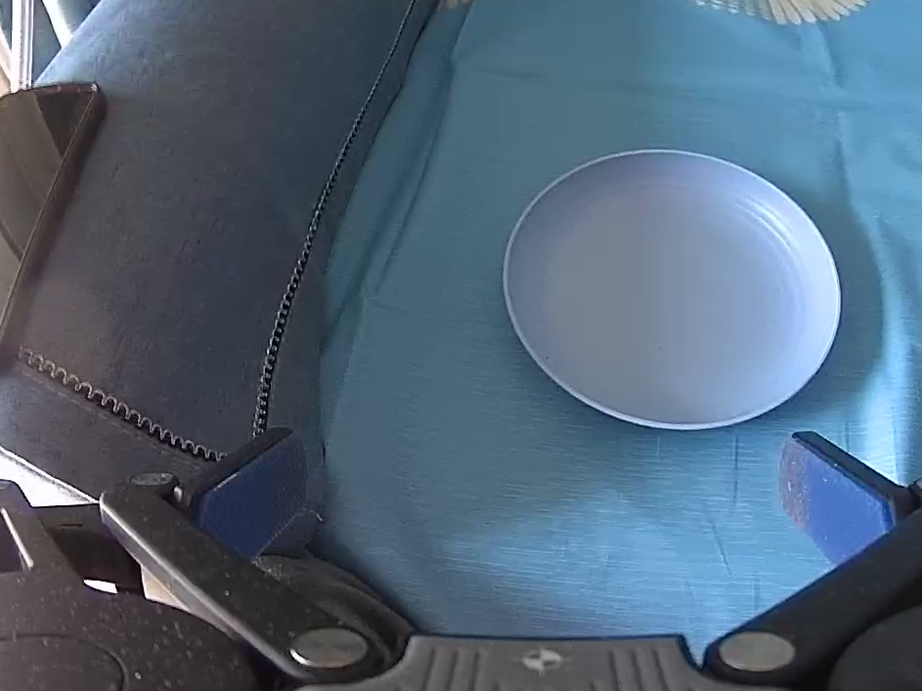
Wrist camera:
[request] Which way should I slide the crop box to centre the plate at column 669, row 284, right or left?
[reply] right
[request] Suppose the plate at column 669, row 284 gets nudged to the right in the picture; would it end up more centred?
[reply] no
